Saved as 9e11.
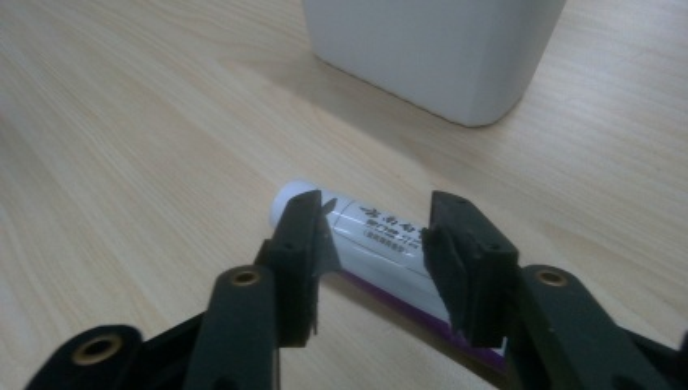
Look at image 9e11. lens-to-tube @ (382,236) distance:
13.8 centimeters
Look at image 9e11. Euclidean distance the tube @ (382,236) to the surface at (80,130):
22.0 centimeters
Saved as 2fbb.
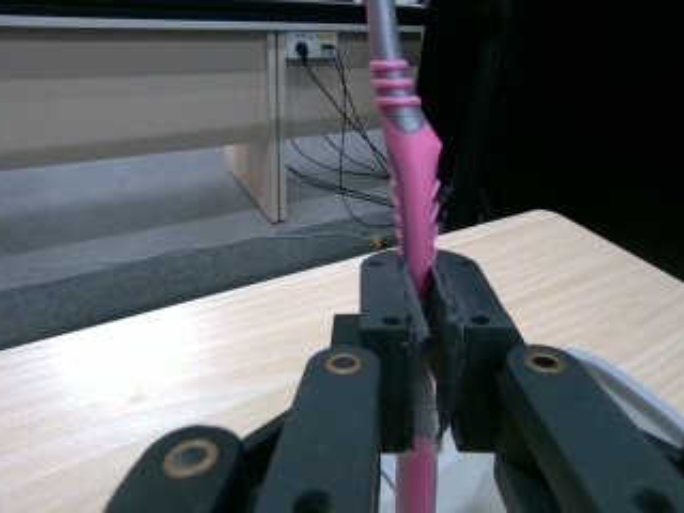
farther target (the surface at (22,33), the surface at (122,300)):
The surface at (122,300)
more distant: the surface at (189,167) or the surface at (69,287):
The surface at (189,167)
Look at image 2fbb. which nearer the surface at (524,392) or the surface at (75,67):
The surface at (524,392)
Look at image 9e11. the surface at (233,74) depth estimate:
25.2 centimeters
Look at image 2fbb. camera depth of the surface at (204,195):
198.9 centimeters
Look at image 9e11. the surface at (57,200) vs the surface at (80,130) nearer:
The surface at (57,200)
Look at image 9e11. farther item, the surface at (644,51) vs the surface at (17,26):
The surface at (17,26)
